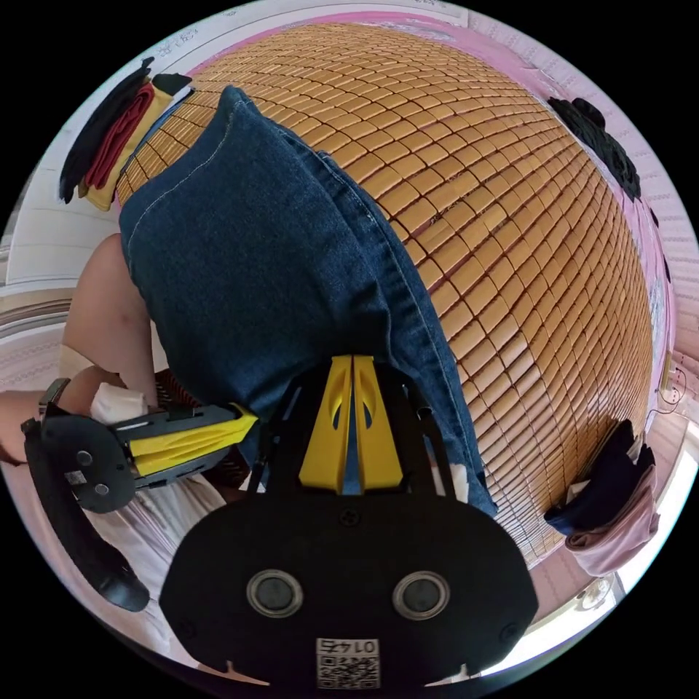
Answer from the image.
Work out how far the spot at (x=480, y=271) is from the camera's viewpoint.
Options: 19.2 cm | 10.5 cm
19.2 cm
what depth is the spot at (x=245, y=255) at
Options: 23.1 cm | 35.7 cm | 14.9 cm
14.9 cm
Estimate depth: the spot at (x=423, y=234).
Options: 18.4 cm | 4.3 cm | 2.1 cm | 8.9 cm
18.4 cm
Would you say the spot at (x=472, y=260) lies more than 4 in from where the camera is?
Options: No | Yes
Yes
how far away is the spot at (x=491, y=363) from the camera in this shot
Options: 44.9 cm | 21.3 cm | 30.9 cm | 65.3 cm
21.3 cm
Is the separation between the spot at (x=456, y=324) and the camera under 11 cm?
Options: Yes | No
No
